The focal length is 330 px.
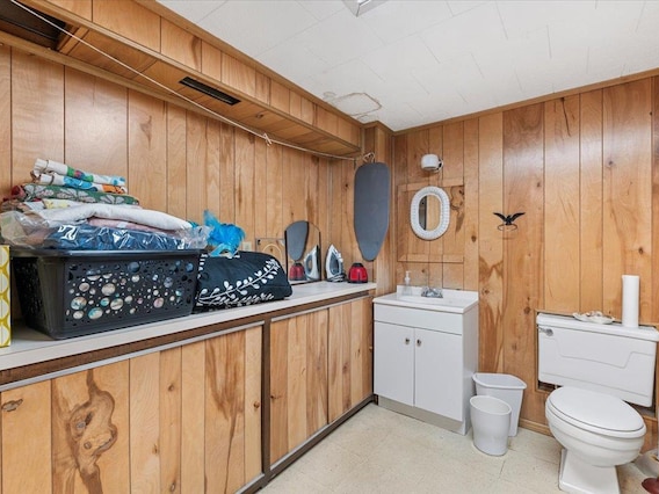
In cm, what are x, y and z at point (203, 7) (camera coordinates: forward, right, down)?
(131, -51, -97)

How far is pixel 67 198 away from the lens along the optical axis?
115 centimetres

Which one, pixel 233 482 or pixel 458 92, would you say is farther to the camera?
pixel 458 92

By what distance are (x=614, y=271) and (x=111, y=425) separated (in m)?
2.69

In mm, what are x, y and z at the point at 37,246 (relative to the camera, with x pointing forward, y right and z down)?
(986, -897, -2)

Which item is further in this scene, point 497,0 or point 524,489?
point 524,489

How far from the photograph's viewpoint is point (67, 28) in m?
1.18

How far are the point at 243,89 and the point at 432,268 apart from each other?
1.92 metres

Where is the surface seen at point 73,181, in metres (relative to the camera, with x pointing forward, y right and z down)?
(1.18, -0.94, -0.24)

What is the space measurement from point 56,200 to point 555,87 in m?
2.68

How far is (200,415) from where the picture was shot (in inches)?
54.4

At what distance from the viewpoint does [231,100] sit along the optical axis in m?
1.76

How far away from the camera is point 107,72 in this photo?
4.66 ft

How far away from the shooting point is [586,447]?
1578 mm

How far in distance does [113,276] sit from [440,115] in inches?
93.8

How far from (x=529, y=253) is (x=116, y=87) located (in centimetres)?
264

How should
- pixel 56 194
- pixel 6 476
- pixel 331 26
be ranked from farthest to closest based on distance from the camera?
pixel 331 26, pixel 56 194, pixel 6 476

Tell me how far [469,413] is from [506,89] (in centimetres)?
215

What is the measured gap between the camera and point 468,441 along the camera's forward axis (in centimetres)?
213

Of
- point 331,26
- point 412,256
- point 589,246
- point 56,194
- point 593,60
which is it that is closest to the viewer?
point 56,194

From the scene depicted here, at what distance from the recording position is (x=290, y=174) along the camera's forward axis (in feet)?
8.11

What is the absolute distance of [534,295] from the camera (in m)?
2.30

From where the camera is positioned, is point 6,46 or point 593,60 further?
point 593,60
